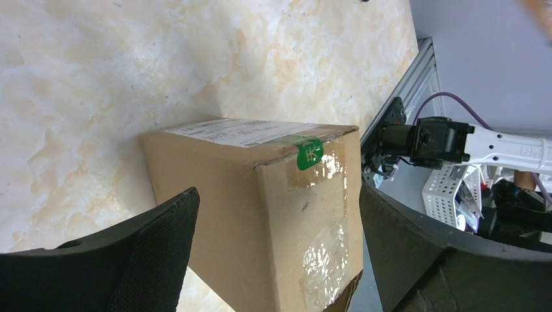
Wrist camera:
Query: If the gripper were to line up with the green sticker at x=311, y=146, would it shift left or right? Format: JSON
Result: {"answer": "right"}
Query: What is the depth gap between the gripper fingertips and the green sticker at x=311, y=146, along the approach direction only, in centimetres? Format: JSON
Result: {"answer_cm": 2.5}
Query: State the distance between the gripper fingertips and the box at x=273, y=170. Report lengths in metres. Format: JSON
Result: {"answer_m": 0.016}
